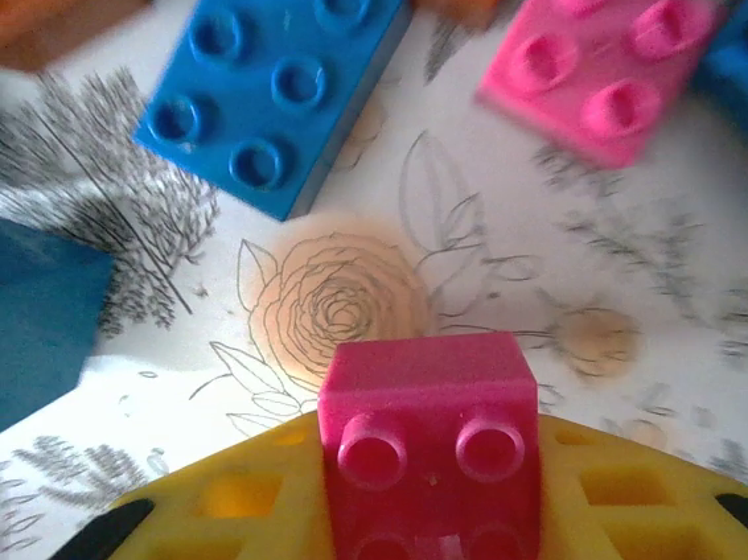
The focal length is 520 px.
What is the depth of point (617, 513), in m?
0.059
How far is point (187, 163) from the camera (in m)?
0.093
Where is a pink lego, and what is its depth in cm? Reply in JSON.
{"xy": [430, 419], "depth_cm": 7.3}
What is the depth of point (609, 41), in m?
0.089
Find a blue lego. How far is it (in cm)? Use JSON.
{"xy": [295, 32], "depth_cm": 9.0}
